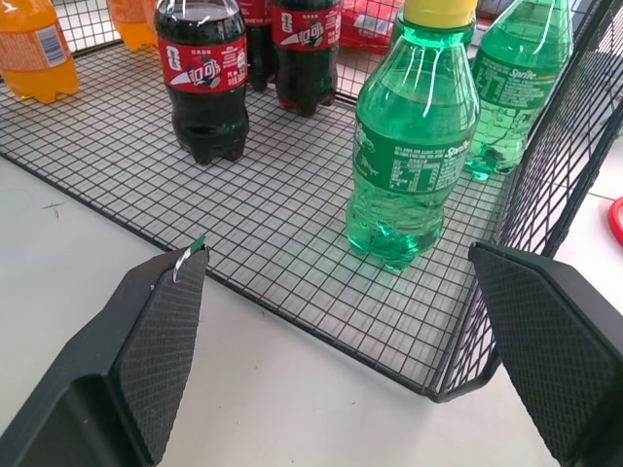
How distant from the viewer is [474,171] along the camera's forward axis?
13.40 inches

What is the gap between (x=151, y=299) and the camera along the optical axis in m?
0.069

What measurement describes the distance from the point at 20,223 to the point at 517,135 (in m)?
0.385

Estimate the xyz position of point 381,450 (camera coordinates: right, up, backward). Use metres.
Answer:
(0.036, -0.106, -0.184)

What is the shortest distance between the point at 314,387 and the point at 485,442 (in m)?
0.089

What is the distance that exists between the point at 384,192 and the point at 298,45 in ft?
0.636

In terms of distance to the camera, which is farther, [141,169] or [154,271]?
[141,169]

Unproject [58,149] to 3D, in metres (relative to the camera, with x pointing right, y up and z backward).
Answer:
(-0.221, 0.073, -0.337)

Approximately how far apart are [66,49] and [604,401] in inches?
18.16

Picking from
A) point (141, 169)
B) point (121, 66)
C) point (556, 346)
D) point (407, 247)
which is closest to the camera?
point (556, 346)

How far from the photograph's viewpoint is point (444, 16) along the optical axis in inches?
6.34

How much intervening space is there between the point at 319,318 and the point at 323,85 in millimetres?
239

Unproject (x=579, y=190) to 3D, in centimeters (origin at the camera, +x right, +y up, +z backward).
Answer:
(9.3, 1.4, -13.0)

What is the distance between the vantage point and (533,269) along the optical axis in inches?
3.05

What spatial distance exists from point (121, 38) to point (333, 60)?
1.058ft

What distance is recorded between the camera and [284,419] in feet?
0.627

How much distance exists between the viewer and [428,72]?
176 mm

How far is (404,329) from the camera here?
0.234 m

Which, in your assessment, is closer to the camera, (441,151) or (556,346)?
(556,346)

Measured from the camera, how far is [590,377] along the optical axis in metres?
0.061

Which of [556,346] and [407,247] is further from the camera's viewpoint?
[407,247]

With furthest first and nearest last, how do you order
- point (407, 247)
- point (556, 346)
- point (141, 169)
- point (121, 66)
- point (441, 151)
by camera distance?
point (121, 66), point (141, 169), point (407, 247), point (441, 151), point (556, 346)

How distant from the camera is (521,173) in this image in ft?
1.127
